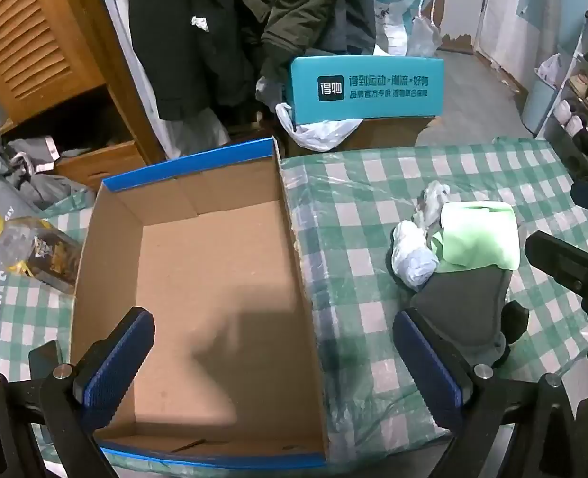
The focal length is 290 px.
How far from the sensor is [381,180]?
0.41m

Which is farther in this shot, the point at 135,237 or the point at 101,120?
the point at 101,120

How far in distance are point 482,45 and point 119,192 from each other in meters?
2.11

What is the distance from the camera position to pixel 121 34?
0.43 metres

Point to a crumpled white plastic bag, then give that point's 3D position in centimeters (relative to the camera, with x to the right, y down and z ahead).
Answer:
(411, 256), at (13.2, 2.1, 30.6)

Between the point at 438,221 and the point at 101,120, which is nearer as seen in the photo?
the point at 438,221

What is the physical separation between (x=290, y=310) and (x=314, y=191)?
162mm

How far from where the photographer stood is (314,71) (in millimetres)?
478

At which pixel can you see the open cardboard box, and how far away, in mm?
(208, 285), 346 mm

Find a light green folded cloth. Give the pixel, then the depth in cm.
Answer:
(483, 235), 29.2 cm

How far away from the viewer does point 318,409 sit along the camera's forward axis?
0.27 meters

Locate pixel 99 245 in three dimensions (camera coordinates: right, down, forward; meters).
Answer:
(-0.225, 0.011, 0.282)

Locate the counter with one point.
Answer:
[369, 190]

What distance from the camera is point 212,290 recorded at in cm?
34.3

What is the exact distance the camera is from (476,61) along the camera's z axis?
4.399ft

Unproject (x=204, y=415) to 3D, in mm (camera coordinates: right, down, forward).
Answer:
(-94, 197, 269)

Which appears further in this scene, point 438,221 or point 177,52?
point 177,52

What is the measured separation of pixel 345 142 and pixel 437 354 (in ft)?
1.95

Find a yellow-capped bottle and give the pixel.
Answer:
(37, 252)

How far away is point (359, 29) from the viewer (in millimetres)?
455

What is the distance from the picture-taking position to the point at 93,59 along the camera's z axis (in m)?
0.46

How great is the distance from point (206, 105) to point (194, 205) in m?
0.31
